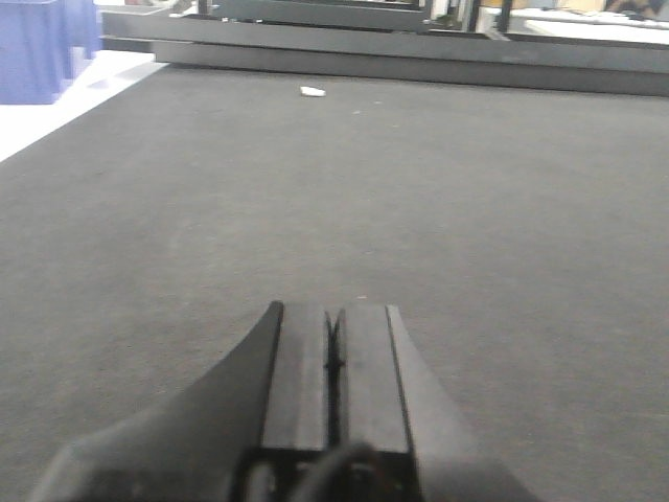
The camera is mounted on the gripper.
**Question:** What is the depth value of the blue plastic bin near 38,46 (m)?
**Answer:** 0.751

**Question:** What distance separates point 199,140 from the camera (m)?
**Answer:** 0.631

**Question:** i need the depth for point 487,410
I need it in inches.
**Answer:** 10.5

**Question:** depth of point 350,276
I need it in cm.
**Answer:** 37.3

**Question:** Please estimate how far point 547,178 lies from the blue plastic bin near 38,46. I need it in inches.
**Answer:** 28.1

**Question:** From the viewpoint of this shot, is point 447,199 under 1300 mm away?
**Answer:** yep

